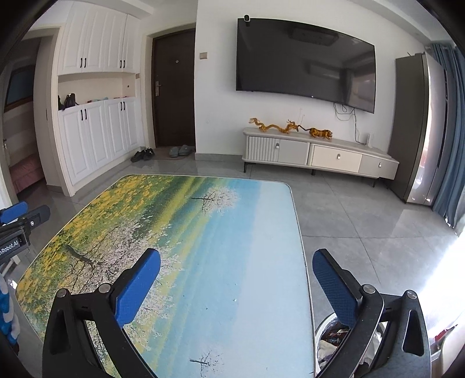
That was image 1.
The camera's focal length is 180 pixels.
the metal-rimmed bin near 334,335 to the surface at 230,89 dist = 2.0 metres
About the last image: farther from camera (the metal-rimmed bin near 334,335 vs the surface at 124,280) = the metal-rimmed bin near 334,335
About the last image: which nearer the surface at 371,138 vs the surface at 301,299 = the surface at 301,299
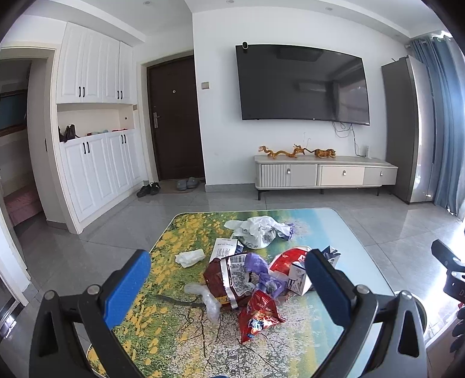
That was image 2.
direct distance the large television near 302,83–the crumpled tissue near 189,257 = 2.0 metres
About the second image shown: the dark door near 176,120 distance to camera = 2.6 metres
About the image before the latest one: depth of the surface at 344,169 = 1.6 metres
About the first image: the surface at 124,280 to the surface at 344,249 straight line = 1.1 metres
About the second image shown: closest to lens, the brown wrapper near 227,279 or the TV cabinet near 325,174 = the brown wrapper
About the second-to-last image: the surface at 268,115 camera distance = 1.7 metres
